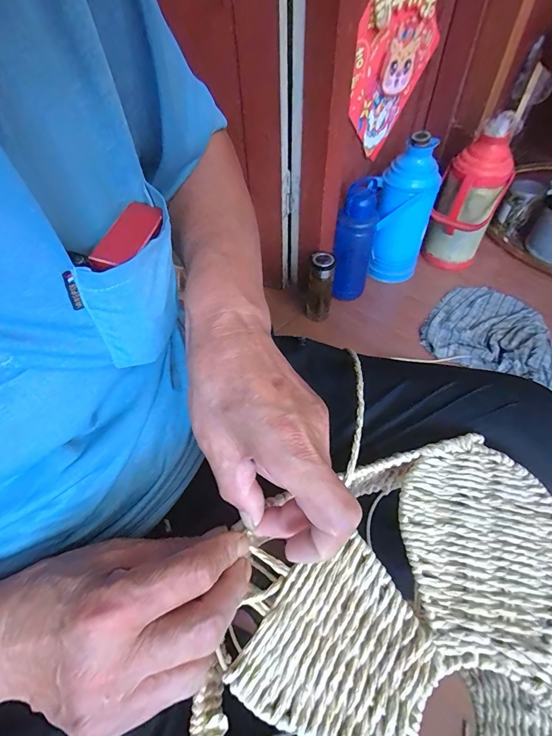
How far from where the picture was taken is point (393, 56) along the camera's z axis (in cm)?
80.7

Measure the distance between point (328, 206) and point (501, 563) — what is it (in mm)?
775

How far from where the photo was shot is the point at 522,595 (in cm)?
23.4

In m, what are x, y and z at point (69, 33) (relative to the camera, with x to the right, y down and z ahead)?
(-0.096, -0.156, 0.169)

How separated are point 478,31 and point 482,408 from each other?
41.52 inches

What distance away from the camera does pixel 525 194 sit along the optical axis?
114.1 cm

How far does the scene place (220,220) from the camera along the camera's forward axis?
0.28 meters

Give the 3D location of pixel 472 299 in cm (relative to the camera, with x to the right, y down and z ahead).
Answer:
(56.2, -19.7, 104.0)

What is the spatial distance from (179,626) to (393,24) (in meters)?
1.06

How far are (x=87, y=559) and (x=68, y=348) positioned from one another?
0.406 ft

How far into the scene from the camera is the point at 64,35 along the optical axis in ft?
0.55

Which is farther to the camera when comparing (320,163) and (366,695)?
(320,163)

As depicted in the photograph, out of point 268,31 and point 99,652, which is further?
point 268,31

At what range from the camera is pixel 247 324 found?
23.2 centimetres

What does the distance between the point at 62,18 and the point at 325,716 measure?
14.89 inches

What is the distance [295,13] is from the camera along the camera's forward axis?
2.048 feet

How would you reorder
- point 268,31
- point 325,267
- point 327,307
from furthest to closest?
1. point 327,307
2. point 325,267
3. point 268,31

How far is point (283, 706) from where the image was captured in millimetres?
206

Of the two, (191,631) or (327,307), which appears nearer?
(191,631)

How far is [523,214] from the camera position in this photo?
117.4 cm

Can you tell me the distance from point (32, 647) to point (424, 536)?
0.24 meters

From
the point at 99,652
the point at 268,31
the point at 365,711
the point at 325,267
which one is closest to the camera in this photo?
the point at 99,652

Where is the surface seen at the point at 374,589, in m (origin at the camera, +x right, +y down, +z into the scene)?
(0.064, 0.144, 0.236)
